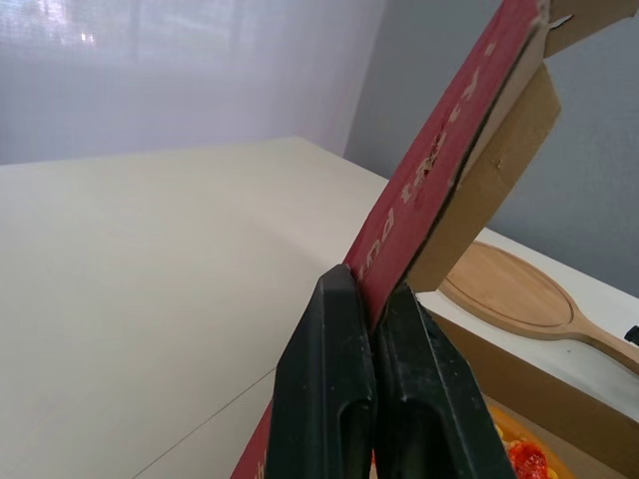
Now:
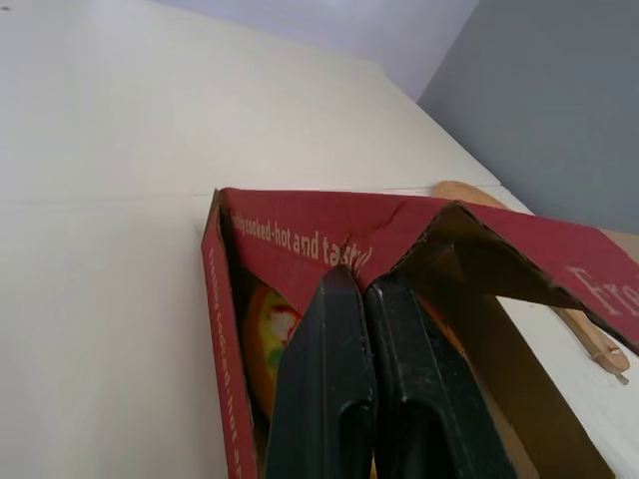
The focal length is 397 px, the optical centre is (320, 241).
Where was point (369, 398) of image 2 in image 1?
on the gripper
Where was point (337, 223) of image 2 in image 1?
moved
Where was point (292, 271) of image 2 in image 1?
out of view
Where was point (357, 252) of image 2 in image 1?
moved
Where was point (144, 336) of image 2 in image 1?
out of view
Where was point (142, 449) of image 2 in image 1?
out of view
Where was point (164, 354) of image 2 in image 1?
out of view
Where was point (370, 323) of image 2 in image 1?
on the gripper
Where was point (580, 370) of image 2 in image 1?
out of view
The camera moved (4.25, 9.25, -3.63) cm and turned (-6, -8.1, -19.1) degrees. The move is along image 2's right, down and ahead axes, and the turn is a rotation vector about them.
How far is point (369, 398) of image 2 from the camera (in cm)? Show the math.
Match in image 1: it moves with the camera, so can't triangulate
Depth ~ 5.6 cm
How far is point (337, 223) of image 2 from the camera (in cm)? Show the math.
Match in image 1: it moved, so can't triangulate
Depth ~ 10.6 cm
